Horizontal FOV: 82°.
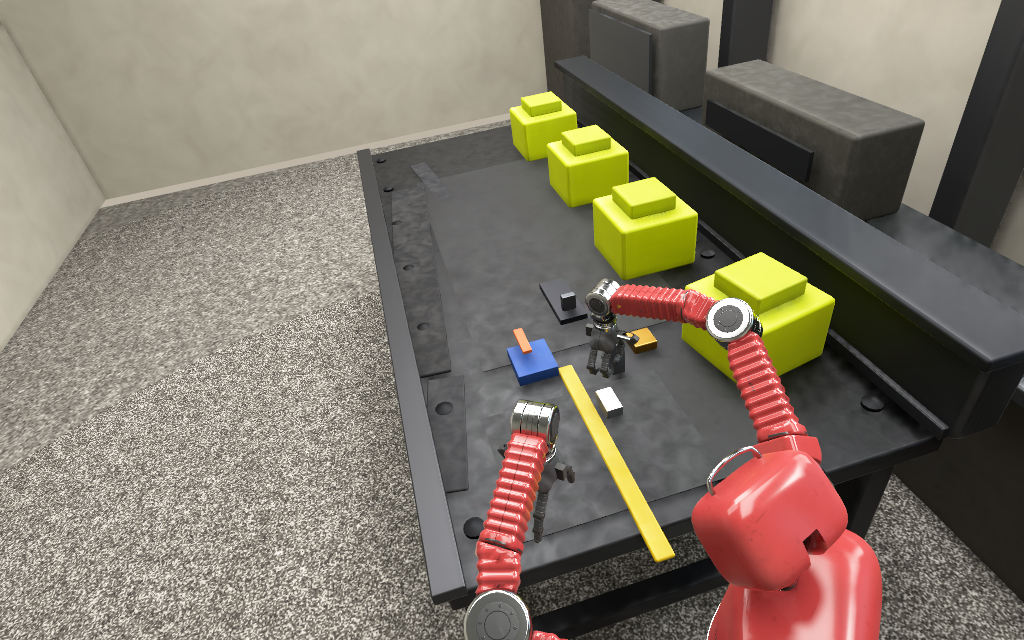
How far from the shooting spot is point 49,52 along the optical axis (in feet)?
16.862

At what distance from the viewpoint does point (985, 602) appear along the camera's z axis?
198.7 cm

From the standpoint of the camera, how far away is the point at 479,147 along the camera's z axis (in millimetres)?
3501

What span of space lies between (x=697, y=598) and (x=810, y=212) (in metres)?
1.384

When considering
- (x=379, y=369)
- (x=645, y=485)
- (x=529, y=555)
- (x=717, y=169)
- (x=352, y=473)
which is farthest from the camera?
(x=379, y=369)

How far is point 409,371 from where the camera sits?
1918 millimetres

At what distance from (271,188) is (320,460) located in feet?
11.963

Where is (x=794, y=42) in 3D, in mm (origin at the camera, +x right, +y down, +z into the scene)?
(1813, -1781, 3802)

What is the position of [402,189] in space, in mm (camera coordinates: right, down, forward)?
(-584, -696, 3158)

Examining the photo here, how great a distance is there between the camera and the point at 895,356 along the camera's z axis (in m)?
1.607

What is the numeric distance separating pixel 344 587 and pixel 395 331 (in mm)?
1054

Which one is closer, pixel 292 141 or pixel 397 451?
pixel 397 451

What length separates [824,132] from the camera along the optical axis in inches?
93.22

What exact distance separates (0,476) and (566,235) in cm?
311.3

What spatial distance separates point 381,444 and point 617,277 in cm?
143.4

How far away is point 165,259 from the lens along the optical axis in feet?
15.507

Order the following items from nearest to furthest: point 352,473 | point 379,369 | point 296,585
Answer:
1. point 296,585
2. point 352,473
3. point 379,369

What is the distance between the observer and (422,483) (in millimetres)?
1557

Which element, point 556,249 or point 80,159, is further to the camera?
point 80,159

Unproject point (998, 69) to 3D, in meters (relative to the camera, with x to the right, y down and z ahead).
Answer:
(1.897, -0.977, 2.310)

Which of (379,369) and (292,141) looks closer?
(379,369)

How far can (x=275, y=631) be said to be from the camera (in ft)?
7.242

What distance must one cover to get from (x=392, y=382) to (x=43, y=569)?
1692 millimetres
